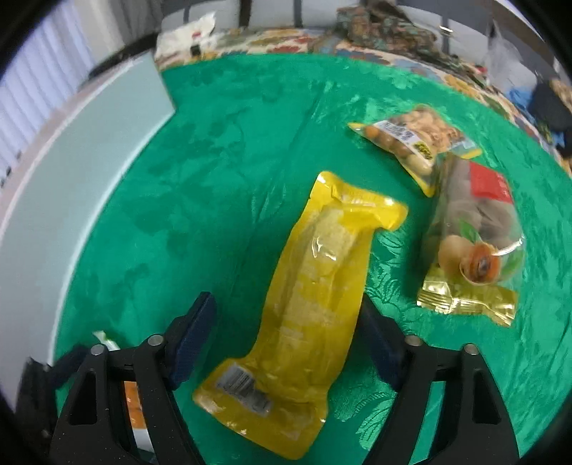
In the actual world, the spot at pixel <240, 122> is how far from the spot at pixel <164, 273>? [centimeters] 16.3 cm
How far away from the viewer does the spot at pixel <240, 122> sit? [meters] 0.203 m
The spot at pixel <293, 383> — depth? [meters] 0.086 m
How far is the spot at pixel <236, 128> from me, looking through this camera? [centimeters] 19.8 cm
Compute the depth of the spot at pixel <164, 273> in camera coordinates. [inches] 5.4 in
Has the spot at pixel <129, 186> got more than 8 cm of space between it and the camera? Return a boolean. True
